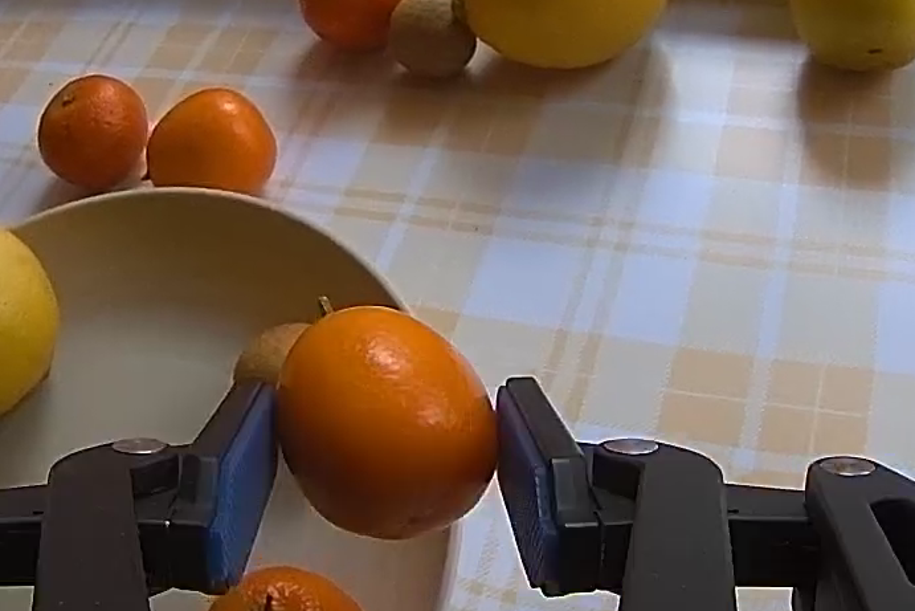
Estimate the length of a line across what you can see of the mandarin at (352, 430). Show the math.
Physical size ≈ 2.9 cm
Edge pixels: (287, 466), (471, 365)
Apparent size = √((471 - 287)² + (466 - 365)²) = 210 px
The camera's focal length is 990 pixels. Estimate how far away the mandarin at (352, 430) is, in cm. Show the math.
Distance = focal length · physical size / apparent size = 990 · 2.9 / 210 = 13.7 cm
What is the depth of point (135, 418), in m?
0.26
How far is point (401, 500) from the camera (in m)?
0.13
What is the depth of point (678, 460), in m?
0.10
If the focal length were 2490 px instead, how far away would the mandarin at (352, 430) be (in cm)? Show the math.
Distance = focal length · physical size / apparent size = 2490 · 2.9 / 210 = 34.4 cm
